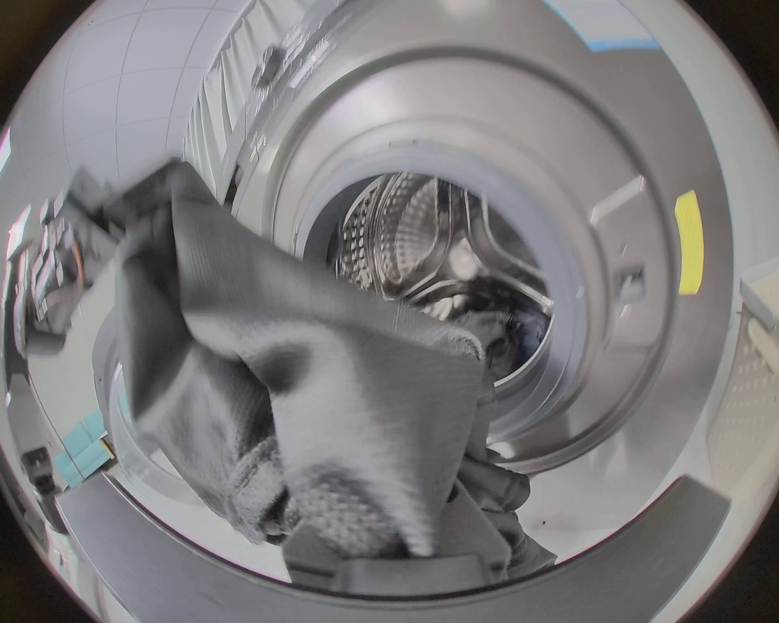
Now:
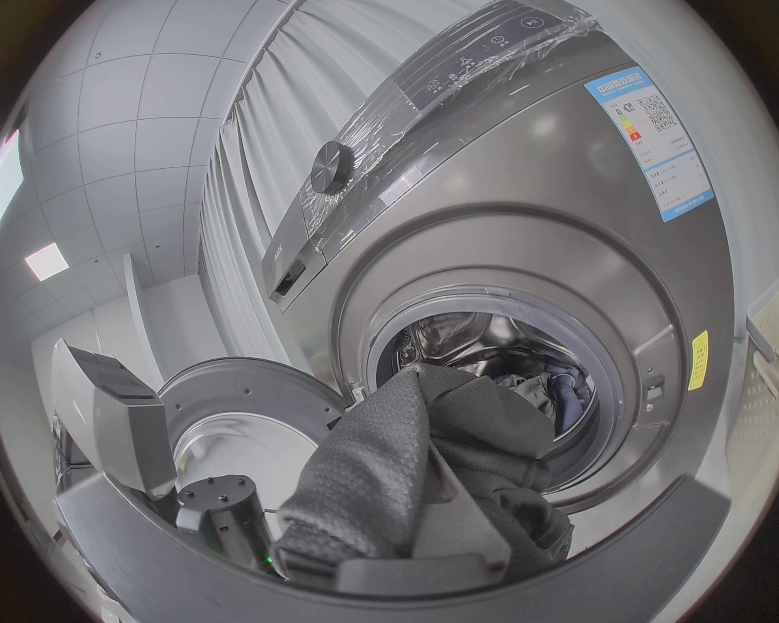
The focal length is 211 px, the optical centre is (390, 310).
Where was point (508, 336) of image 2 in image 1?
[470, 274]
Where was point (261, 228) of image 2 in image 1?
hidden
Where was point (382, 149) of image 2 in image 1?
[306, 39]
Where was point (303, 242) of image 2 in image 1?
[241, 144]
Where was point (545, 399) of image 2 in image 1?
[501, 337]
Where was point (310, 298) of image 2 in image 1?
[248, 203]
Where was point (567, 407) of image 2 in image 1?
[530, 349]
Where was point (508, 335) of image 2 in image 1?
[470, 273]
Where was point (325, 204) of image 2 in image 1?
[259, 101]
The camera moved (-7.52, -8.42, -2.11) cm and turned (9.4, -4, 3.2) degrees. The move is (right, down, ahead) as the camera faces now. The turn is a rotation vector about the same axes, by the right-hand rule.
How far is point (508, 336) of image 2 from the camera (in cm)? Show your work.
In image 1: (470, 274)
Lens distortion: too large to triangulate
Depth by eye ≈ 44.6 cm
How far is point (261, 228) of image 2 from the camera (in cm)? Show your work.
In image 1: hidden, so can't triangulate
Depth by eye ≈ 119.2 cm
